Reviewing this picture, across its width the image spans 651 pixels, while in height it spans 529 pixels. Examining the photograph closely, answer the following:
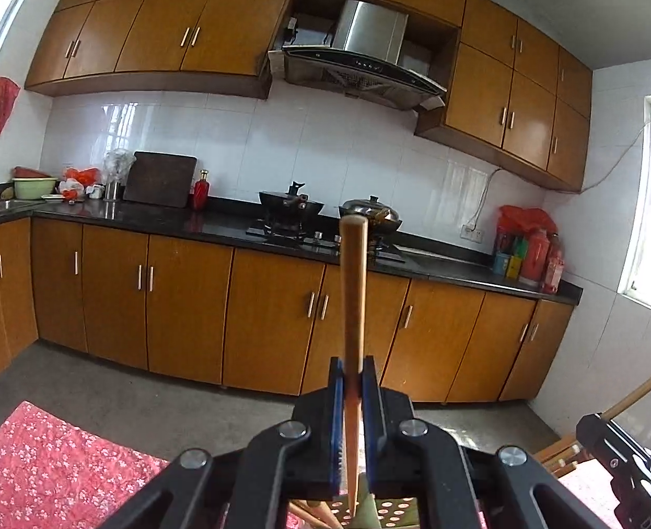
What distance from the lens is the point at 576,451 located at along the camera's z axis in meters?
0.12

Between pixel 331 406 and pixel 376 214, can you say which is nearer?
pixel 331 406

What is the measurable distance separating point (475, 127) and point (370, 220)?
0.77m

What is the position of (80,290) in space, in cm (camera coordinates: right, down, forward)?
(-119.4, 9.9, 121.7)

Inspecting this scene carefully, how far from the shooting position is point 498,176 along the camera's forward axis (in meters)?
1.90

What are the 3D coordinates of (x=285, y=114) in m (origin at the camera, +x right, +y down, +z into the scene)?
(-0.243, -0.863, 1.696)

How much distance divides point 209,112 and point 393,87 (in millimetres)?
1036

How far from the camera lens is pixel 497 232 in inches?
76.59

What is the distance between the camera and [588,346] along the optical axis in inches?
53.93

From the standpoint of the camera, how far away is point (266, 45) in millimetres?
1256

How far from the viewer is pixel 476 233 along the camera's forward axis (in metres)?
1.98

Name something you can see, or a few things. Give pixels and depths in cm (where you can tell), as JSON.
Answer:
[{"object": "wooden chopstick", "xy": [353, 303]}, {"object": "red floral cloth", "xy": [40, 481]}, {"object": "stove", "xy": [301, 219], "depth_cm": 148.2}]

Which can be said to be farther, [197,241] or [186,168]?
[186,168]

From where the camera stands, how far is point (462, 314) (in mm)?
1449

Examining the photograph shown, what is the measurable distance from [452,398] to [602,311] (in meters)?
1.05

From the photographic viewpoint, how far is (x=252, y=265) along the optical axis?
50.62 inches

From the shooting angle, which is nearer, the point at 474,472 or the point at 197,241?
the point at 474,472

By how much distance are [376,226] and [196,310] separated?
0.91 meters
